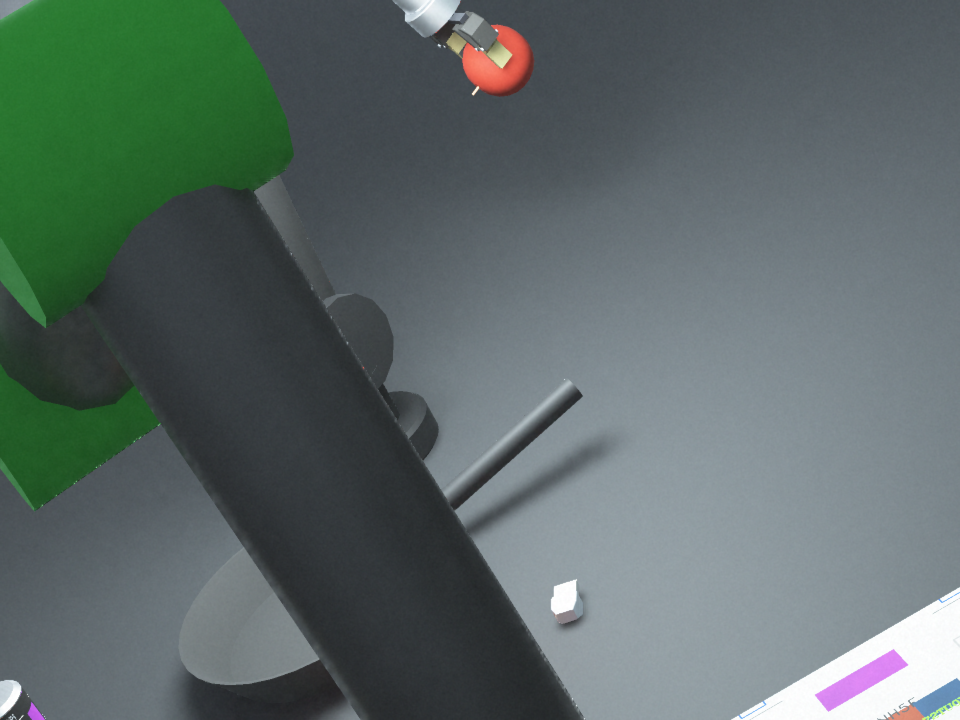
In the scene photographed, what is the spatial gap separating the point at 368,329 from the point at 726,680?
552mm

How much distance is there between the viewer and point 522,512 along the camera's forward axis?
1.458 meters

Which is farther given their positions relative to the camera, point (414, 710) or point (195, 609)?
point (195, 609)

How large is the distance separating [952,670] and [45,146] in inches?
29.03

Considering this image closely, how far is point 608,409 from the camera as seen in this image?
1540 millimetres

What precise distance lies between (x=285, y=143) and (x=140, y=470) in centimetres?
133.2

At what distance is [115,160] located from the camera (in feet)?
1.833

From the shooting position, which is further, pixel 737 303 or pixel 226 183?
pixel 737 303

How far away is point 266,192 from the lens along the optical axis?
1508mm

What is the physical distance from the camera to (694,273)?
1689 mm

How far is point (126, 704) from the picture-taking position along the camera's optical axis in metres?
1.482

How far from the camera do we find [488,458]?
1.447 meters

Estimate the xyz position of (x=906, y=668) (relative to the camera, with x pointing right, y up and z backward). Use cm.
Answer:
(27.7, -20.0, -109.6)

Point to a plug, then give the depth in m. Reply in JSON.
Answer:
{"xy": [567, 602], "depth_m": 1.293}

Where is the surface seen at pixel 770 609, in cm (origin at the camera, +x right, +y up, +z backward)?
(20.7, -17.8, -120.5)

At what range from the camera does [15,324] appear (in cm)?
68.2

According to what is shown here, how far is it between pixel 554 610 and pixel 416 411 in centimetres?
38.0

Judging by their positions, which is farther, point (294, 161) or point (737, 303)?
point (294, 161)
